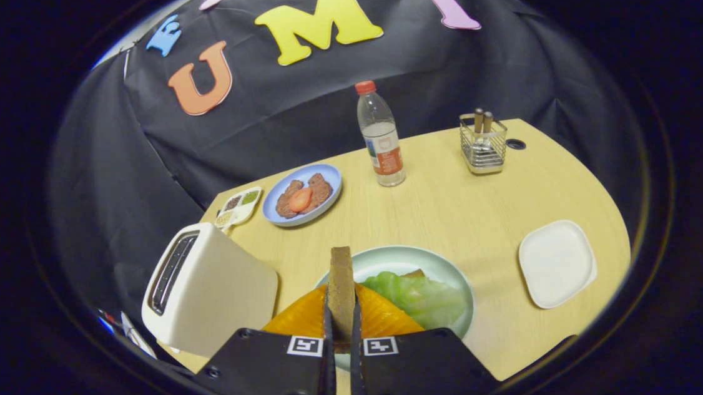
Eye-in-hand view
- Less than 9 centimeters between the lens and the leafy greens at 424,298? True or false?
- False.
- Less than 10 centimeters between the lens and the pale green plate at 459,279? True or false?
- False.
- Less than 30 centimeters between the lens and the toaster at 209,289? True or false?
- True.
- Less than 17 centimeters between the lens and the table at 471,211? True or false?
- False.
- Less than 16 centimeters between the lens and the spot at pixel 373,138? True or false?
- False.
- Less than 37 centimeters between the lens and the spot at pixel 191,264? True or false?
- True.
